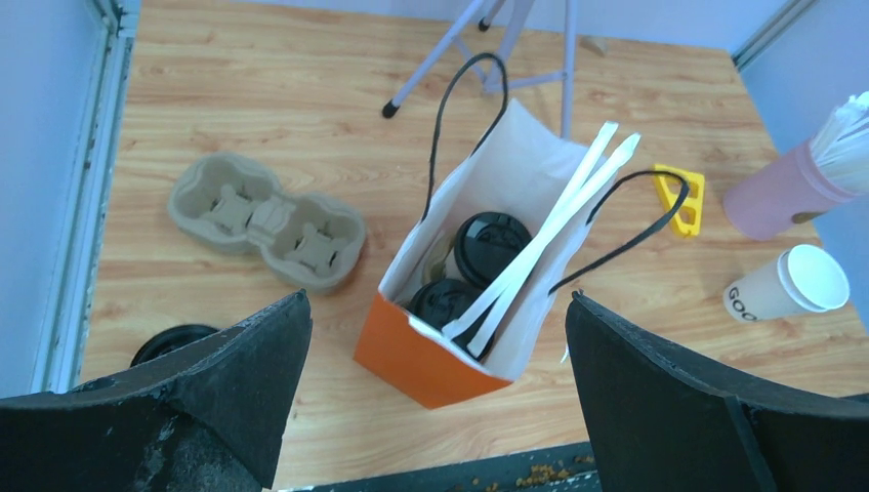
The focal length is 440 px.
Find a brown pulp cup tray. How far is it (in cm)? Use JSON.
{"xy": [269, 219], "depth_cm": 49.0}
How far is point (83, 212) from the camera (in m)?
0.54
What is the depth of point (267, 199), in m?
0.53
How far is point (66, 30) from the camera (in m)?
0.57
